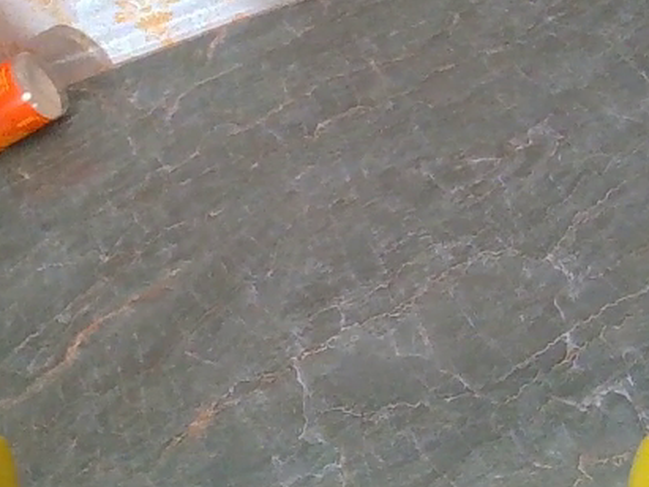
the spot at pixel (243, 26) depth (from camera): 51.9 cm
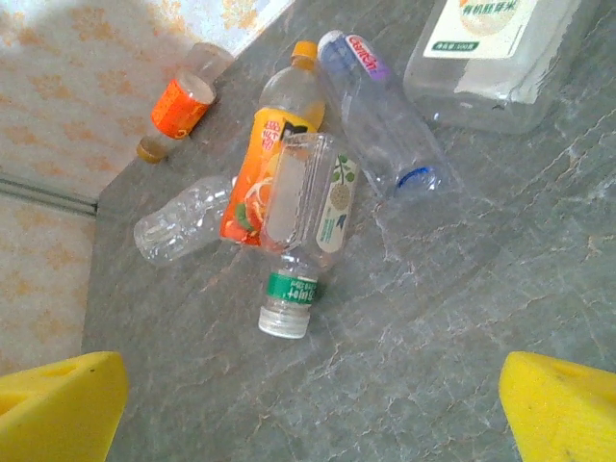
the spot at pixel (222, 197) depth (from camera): 39.3 cm
